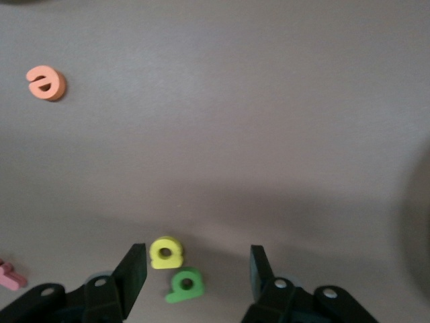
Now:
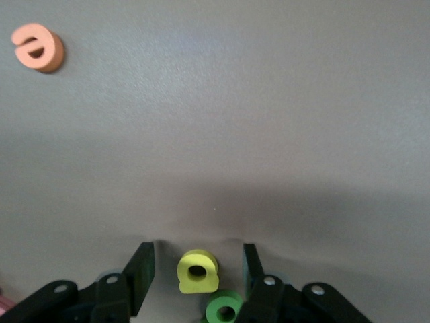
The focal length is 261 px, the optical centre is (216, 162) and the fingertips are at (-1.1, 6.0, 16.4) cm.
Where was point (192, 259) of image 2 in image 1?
[162, 243]
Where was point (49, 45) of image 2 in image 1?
[54, 81]
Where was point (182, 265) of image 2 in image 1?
[154, 247]
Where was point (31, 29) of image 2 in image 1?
[41, 69]
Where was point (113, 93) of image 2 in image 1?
[107, 112]
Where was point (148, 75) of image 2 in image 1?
[140, 94]
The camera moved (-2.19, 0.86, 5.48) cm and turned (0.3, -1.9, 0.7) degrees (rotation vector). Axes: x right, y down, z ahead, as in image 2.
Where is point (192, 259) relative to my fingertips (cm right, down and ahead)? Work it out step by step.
Match in image 1: (162, 243)
Lens distortion: small
Corrected for the turn = (162, 243) rotated by (-0.3, 1.9, -0.7) degrees = (172, 245)
Shift in x = 172 − 192 = -20 px
Pixels from centre = 172 − 216 = -44 px
Depth = (focal length × move right − pixels from centre × move ahead) / shift = (261 × (-2.19) − (-44) × 5.48) / (-20) = (-571.59 − (-241.12)) / (-20) = -330.47 / (-20) = 16.5 cm
Right of the camera = (x − centre x) × depth / focal length = (192 − 216) × 16.5 / 261 = -1.5 cm
Down from the camera = (y − centre y) × depth / focal length = (259 − 162) × 16.5 / 261 = 6.1 cm
Offset = (right, down, depth) − fingertips = (-1.5, 6.1, 16.5) − (-1.1, 6.0, 16.4) = (-0.4, 0.1, 0.1) cm
Between the fingers? yes
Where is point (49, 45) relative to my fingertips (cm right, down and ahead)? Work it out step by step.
Match in image 1: (54, 81)
Lens distortion: small
Corrected for the turn = (54, 81) rotated by (-0.3, 1.9, -0.7) degrees = (65, 86)
Shift in y = 86 − 45 = 41 px
Pixels from centre = 86 − 162 = -76 px
Depth = (focal length × move down − pixels from centre × move ahead) / shift = (261 × 0.86 − (-76) × 5.48) / 41 = (224.46 − (-416.48)) / 41 = 640.94 / 41 = 15.6 cm
Right of the camera ≈ -10.1 cm
Down from the camera ≈ -7.1 cm
Offset = (right, down, depth) − fingertips = (-10.1, -7.1, 15.6) − (-1.1, 6.0, 16.4) = (-9.0, -13.1, -0.8) cm
Between the fingers? no
